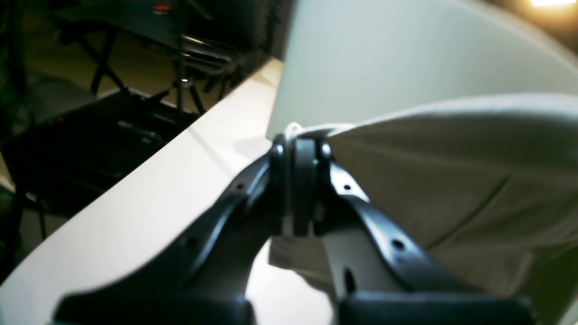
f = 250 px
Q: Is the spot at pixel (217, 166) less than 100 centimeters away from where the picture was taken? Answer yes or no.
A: Yes.
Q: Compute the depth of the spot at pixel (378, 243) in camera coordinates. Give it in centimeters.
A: 6.3 centimeters.
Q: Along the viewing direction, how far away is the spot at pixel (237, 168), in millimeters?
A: 637 millimeters.
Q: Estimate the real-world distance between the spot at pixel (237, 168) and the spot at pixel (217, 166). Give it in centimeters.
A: 4.8 centimeters.
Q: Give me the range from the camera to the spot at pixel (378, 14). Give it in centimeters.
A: 49.2 centimeters.
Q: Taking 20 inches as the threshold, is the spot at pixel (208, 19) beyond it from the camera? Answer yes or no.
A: Yes.
